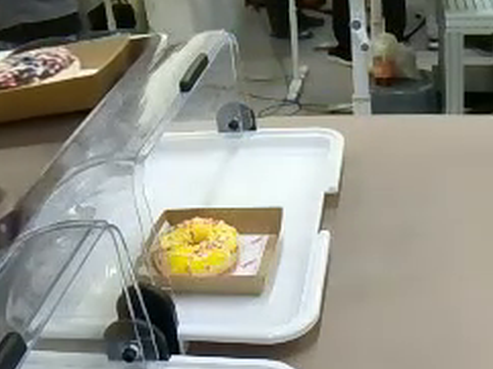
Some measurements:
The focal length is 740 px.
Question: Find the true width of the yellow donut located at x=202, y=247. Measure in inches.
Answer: 3.4in

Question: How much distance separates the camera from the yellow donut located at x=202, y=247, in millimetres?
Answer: 768mm

